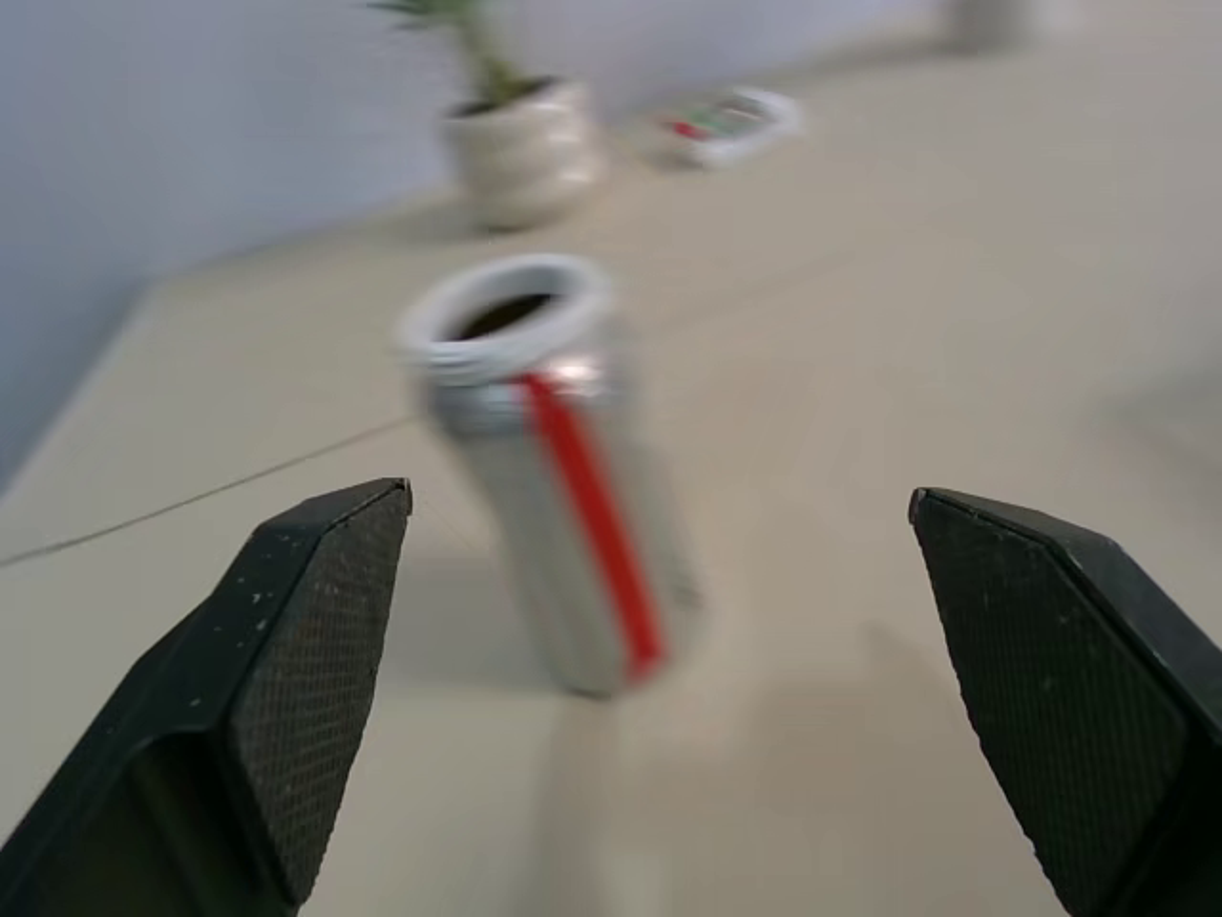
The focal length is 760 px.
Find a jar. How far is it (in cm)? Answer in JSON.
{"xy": [545, 472], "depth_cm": 15.4}
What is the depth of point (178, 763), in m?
0.057
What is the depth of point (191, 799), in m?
0.058
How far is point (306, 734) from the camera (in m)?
0.068
